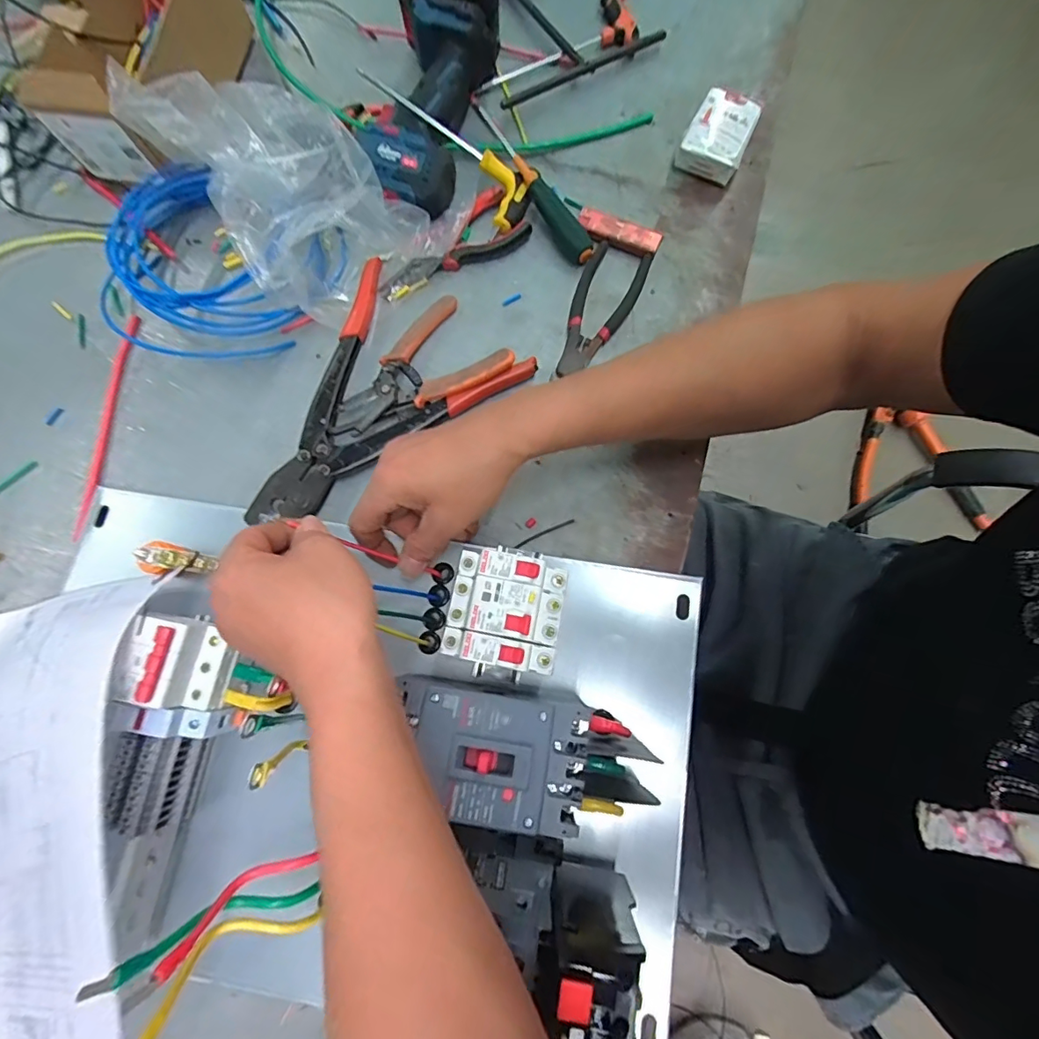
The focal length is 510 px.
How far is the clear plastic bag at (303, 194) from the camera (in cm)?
45.0
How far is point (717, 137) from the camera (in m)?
0.49
